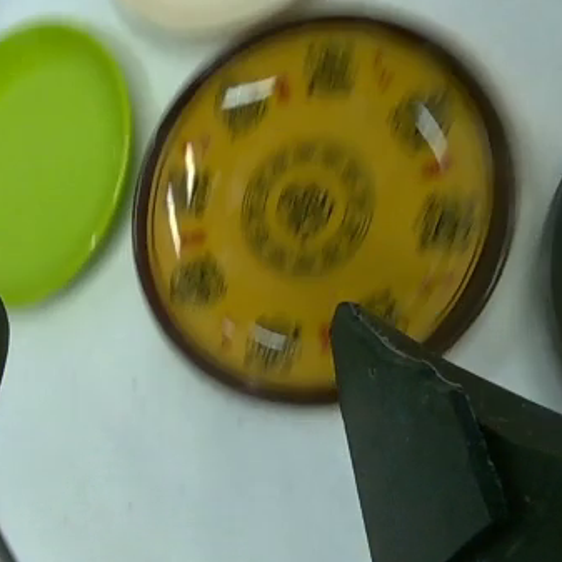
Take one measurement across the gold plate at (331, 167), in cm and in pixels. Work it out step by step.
Physical size ~ 15.1 cm
Edge pixels: (143, 285), (501, 122)
Apparent size = sqrt((501 - 143)**2 + (285 - 122)**2) = 393 px
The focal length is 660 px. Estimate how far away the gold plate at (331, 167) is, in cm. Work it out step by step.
Distance from the camera = focal length * physical size / apparent size = 660 * 15.1 / 393 = 25.4 cm
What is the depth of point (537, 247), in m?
0.213
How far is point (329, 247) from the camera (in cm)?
24.8
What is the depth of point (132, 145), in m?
0.309
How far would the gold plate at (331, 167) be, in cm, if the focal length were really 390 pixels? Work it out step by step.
Distance from the camera = focal length * physical size / apparent size = 390 * 15.1 / 393 = 15.0 cm
